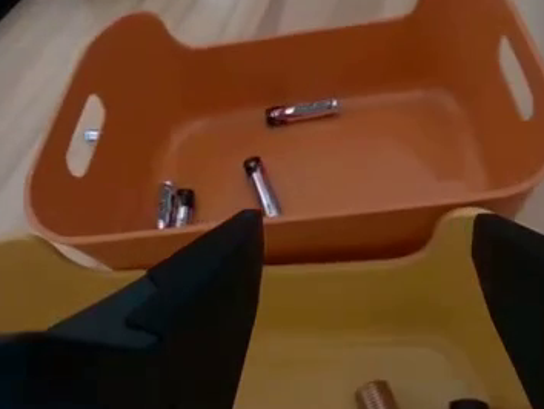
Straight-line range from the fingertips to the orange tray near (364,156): 6.5 inches.
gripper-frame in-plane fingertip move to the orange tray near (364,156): Right by 0.5 inches and down by 1.7 inches.
